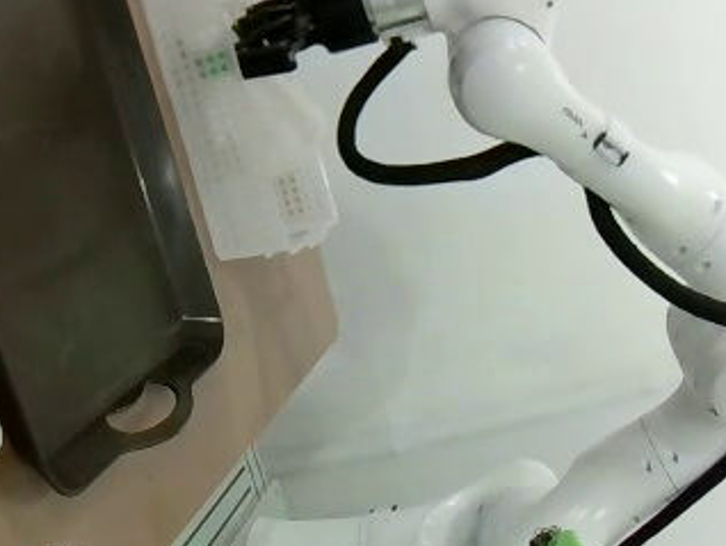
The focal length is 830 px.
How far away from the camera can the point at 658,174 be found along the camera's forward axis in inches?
26.61

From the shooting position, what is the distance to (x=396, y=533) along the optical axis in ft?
3.274

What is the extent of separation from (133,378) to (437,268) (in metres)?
1.275

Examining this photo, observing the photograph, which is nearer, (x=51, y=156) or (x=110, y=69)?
(x=51, y=156)

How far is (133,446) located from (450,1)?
0.470 metres

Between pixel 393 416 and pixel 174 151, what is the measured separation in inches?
50.36

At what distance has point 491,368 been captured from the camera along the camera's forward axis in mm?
1812

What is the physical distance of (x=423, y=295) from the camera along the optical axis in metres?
1.808

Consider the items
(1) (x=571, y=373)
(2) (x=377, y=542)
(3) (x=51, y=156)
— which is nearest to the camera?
(3) (x=51, y=156)

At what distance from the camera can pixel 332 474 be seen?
1950 millimetres

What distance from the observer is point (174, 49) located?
0.722 m

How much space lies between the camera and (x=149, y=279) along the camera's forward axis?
61.0 cm

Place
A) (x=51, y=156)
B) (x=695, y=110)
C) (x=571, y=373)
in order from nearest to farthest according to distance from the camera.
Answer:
1. (x=51, y=156)
2. (x=695, y=110)
3. (x=571, y=373)

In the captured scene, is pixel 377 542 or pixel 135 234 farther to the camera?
pixel 377 542

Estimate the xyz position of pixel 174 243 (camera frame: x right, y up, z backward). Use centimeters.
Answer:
(-15.0, 2.4, -64.9)

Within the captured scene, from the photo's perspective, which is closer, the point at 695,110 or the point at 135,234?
the point at 135,234

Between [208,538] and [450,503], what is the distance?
307 mm

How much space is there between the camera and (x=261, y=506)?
1100 mm

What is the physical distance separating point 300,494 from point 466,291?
2.151ft

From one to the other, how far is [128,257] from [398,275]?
124.5 cm

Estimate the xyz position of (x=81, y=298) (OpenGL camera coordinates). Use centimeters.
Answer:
(-18.1, -1.5, -51.1)

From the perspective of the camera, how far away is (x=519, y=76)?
0.676 meters

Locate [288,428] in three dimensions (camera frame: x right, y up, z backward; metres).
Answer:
(-0.174, -0.369, -1.939)
